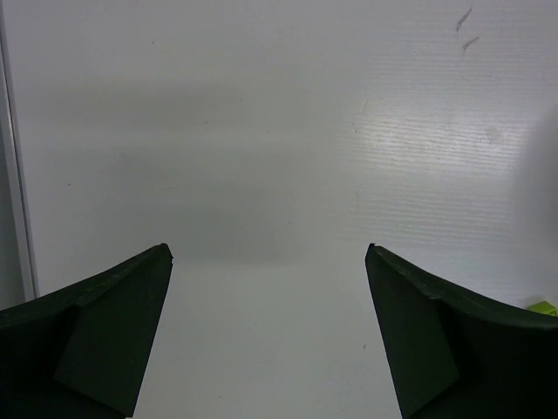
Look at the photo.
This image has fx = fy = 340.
Check if the surface at (283, 364) is closer to camera than the surface at (413, 278).
Answer:
no
Estimate the camera's range to the surface at (305, 132).
Answer:
Roughly 27.1 cm.
whats closer to the camera the surface at (167, 377) or the surface at (70, 96)
Answer:
I'd say the surface at (70, 96).
Work out whether the surface at (97, 91) or the surface at (83, 353) is the more distant one.
Answer:
The surface at (97, 91) lies farther out.
